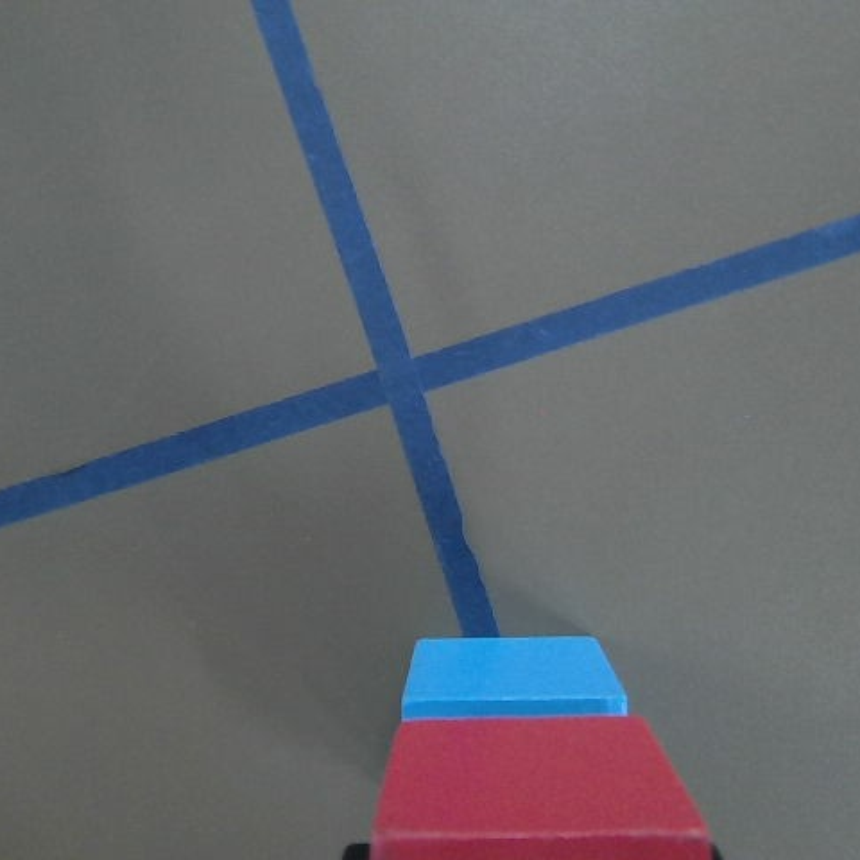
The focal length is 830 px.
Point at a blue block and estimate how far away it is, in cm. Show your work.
Position in the image: (516, 678)
Edges: (408, 680), (616, 674)
Span in the image = √((616 - 408)² + (680 - 674)²) = 208 px
Real span ≈ 4.9 cm
Depth = focal length × real span / span in the image = 830 × 4.9 / 208 = 19.6 cm
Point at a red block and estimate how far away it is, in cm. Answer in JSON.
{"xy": [534, 789], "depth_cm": 13.3}
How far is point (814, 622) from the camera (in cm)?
23.0
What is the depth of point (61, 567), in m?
0.231
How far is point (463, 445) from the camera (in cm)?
22.9
